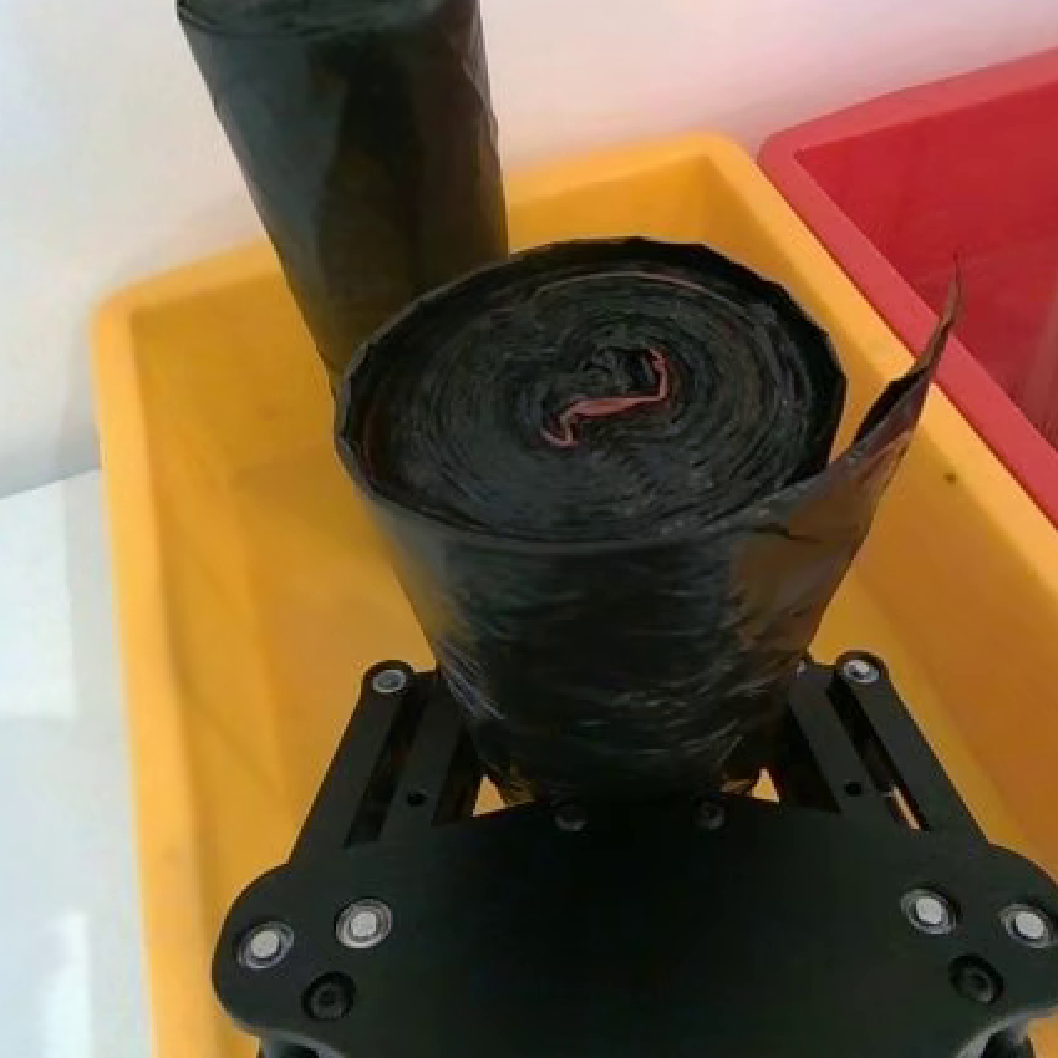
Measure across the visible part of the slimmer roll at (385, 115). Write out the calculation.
Actual span ≈ 4.6 cm
Endpoints: (244, 176), (487, 73)
Span in the image = √((487 - 244)² + (176 - 73)²) = 264 px
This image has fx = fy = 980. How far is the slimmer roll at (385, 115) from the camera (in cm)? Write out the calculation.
Distance from the camera = focal length × actual span / span in the image = 980 × 4.6 / 264 = 17.1 cm
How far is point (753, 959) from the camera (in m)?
0.100
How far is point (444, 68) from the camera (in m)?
0.157
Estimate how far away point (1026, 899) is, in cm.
10.5
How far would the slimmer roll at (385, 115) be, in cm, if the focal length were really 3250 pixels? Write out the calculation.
Distance from the camera = focal length × actual span / span in the image = 3250 × 4.6 / 264 = 56.6 cm
